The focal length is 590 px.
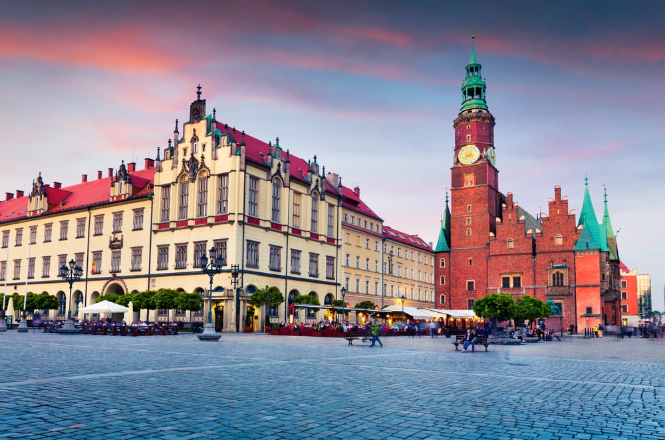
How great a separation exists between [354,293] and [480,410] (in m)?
61.1

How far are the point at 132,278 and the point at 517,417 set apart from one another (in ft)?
184

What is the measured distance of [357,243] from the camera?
71.9 metres

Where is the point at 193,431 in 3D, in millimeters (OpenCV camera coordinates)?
(-1845, 2792, 7852)

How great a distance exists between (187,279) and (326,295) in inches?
621

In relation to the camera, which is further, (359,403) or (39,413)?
(359,403)

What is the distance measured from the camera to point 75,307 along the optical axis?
66.0 m

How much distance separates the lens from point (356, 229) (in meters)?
71.2

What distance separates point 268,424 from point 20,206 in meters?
80.9

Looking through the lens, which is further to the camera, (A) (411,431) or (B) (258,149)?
(B) (258,149)

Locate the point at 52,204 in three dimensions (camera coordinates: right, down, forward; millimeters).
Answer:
(-33750, -1842, 71375)

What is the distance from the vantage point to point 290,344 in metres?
31.0

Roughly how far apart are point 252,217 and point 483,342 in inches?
1182

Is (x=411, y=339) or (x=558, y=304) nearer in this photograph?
(x=411, y=339)

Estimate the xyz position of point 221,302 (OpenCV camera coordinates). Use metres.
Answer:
(-9.74, 7.26, 52.16)

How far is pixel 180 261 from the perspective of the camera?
184 feet

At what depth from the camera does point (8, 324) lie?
5191 cm

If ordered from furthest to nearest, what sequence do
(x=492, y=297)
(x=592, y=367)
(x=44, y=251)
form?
1. (x=44, y=251)
2. (x=492, y=297)
3. (x=592, y=367)

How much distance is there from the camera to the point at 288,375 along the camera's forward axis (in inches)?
580

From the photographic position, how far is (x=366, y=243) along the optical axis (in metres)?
74.0

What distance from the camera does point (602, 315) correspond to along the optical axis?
7794 cm

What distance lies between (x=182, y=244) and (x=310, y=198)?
14.0 m

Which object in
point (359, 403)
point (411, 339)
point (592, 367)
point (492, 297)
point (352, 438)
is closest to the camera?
point (352, 438)
